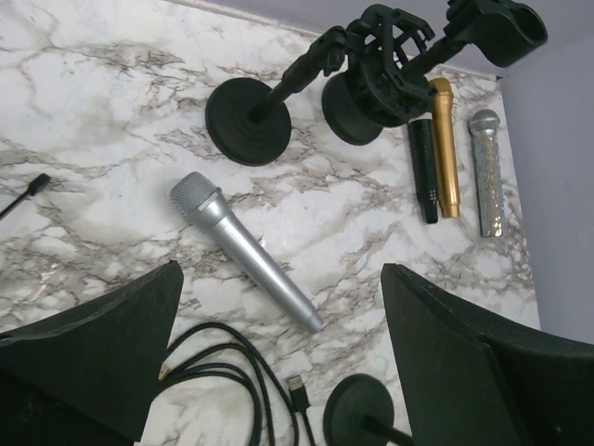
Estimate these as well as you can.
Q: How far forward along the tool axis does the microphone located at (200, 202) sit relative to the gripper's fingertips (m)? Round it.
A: Approx. 0.17m.
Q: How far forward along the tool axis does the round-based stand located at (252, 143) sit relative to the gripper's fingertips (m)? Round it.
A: Approx. 0.27m.
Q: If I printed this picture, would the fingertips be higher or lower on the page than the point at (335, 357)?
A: The fingertips are higher in the picture.
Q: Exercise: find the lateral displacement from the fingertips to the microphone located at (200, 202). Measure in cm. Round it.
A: 9cm left, more or less.
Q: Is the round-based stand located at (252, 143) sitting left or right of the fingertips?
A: Left, no doubt.
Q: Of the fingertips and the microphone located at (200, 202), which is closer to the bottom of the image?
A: The fingertips are nearer the bottom of the image than the microphone located at (200, 202).
